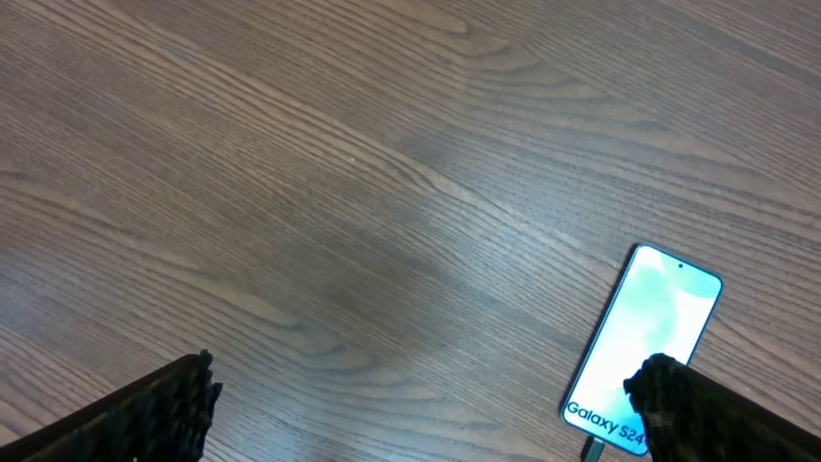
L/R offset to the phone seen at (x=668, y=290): Right: 0.206 meters
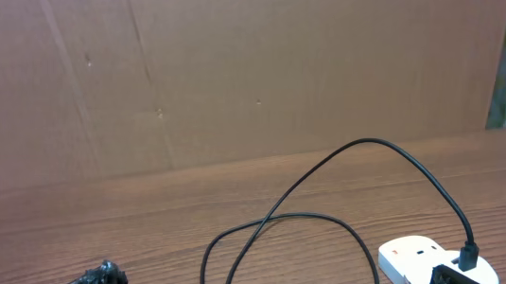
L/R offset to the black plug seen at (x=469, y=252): Right: 0.145 meters
